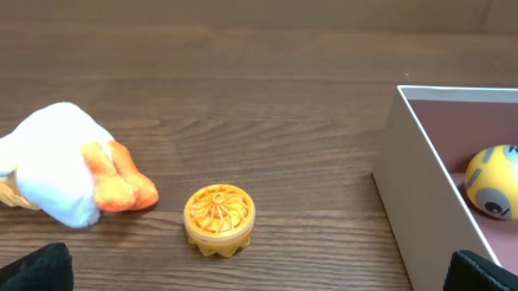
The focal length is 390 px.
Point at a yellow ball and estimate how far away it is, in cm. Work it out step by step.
Pixel: (509, 176)
Opposite edges: (509, 146), (509, 219)
Size in pixels = 219 - 146 = 73 px
True size ≈ 5.5 cm
Distance = focal length × true size / size in pixels = 390 × 5.5 / 73 = 29.4 cm
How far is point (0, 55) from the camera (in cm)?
50.1
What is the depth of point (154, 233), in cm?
28.7
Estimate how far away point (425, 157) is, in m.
0.245
